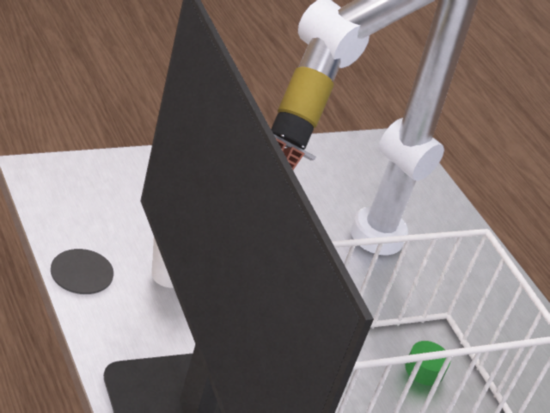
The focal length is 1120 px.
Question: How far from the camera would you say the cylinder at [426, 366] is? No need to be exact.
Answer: From the viewpoint of this photo, the cylinder at [426, 366] is 1.6 m away.

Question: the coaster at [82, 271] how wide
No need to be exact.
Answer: The coaster at [82, 271] has a width of 0.1 m.

